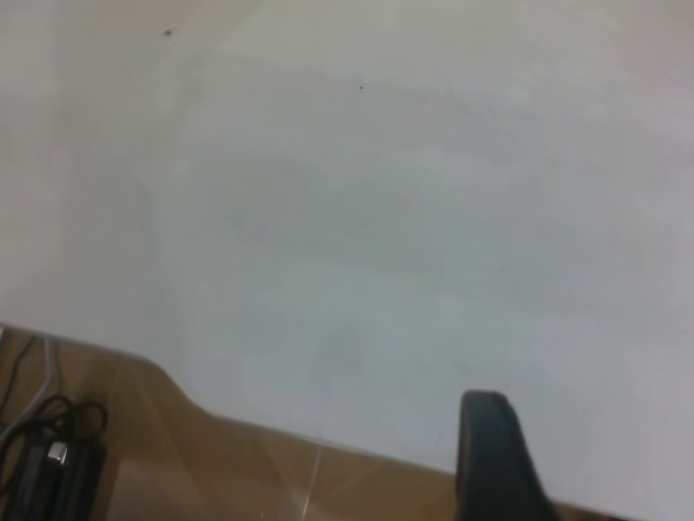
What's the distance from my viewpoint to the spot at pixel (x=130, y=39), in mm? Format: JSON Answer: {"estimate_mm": 594}
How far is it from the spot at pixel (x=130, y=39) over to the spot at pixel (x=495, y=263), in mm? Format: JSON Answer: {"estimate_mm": 361}
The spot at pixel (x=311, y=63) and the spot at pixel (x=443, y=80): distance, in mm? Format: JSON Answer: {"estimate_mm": 109}
